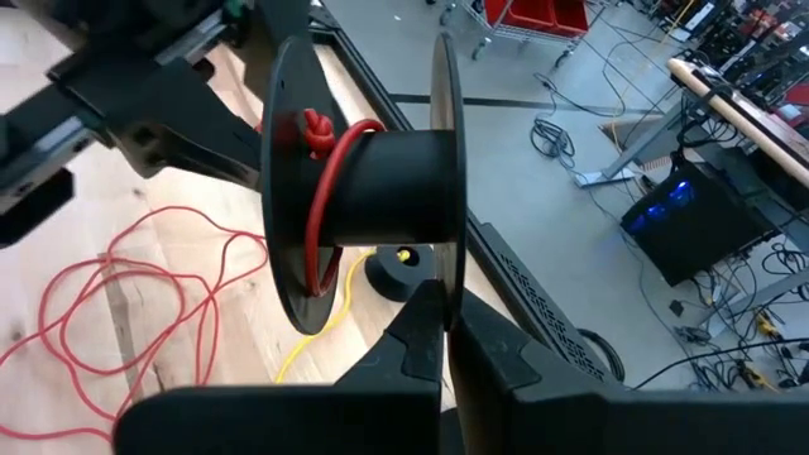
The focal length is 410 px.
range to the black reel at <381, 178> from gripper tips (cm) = 3.6
